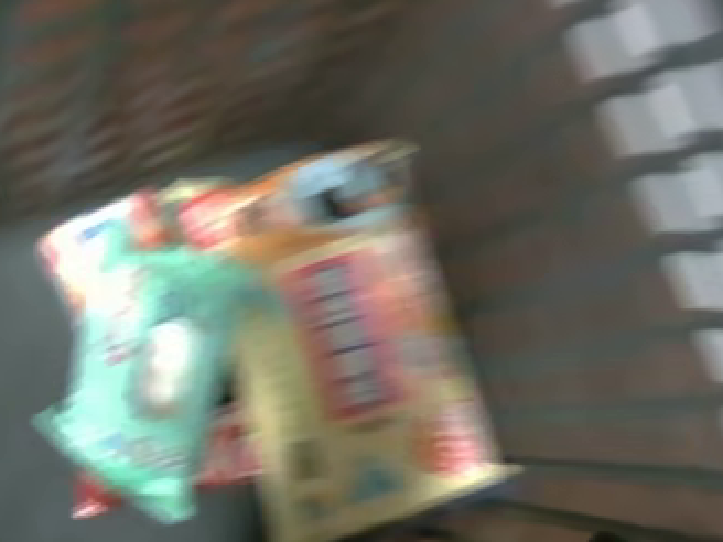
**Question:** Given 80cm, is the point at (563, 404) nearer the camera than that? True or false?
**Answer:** true

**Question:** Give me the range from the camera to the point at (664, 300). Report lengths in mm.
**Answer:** around 322mm

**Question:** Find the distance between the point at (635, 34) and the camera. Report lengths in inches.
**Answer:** around 12.1in

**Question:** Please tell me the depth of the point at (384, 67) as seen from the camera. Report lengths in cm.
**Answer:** around 39.7cm

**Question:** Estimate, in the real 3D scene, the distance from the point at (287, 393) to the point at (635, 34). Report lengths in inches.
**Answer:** around 8.7in

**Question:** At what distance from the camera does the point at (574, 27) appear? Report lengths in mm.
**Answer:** around 324mm

